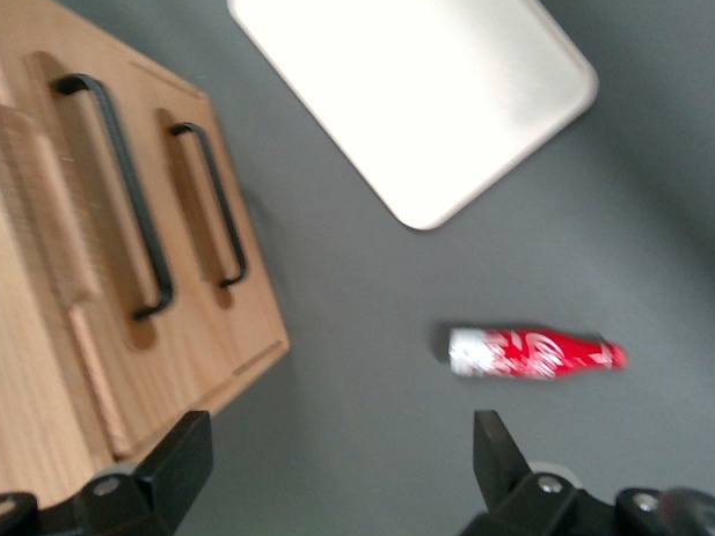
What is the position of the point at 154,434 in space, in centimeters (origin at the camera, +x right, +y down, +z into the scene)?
(-13.9, 11.4, 30.7)

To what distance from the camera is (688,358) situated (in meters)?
0.505

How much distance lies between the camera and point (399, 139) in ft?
1.746

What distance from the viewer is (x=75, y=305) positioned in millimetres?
279

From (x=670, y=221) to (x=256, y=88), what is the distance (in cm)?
51.2

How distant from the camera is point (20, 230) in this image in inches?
10.27

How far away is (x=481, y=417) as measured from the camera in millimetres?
131

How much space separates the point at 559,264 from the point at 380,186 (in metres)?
0.230

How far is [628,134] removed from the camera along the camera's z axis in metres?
0.491

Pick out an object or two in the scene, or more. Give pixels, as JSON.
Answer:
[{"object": "thin black wire handle", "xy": [133, 186]}]

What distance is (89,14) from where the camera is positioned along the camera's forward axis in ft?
1.890

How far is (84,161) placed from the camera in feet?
1.033

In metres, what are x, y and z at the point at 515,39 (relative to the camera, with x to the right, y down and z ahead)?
(0.179, -0.260, 0.500)

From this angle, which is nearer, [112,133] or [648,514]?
[648,514]

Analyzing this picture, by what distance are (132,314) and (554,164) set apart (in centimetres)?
45.6

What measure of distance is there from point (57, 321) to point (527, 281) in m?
0.461

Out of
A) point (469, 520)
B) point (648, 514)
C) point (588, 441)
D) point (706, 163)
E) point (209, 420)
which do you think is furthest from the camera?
point (469, 520)

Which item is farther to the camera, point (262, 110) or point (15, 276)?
point (262, 110)
